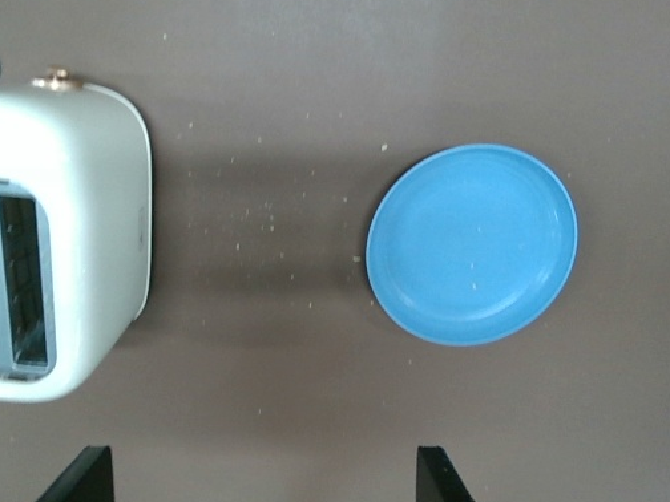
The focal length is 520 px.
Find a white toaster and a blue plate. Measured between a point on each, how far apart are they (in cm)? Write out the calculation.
White toaster: pixel (9, 250), depth ≈ 35.0 cm
Blue plate: pixel (473, 242), depth ≈ 49.9 cm
Gap across the image ≈ 36.8 cm
Depth gap = 49.9 − 35.0 = 14.9 cm
Straight-line distance = √(gap across the image² + depth gap²) = √(36.8² + 14.9²) = 39.7 cm
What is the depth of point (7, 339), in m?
0.367
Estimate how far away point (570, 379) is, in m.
0.557
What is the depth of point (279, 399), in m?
0.568
